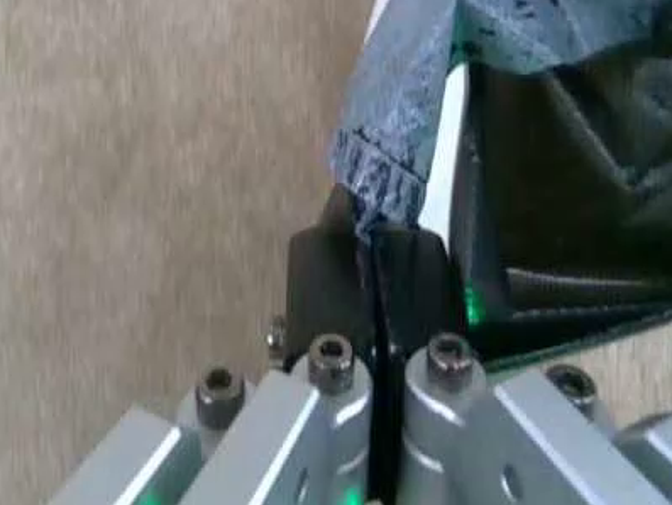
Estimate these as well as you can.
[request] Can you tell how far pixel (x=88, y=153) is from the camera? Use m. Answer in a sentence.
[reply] The camera is 0.35 meters from pixel (x=88, y=153).
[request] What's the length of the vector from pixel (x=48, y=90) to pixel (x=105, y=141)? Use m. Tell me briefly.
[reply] Straight line: 0.05 meters.
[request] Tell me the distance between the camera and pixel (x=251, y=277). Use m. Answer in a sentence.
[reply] That's 0.35 meters.
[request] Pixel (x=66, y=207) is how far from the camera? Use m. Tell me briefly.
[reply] Maybe 0.33 meters.
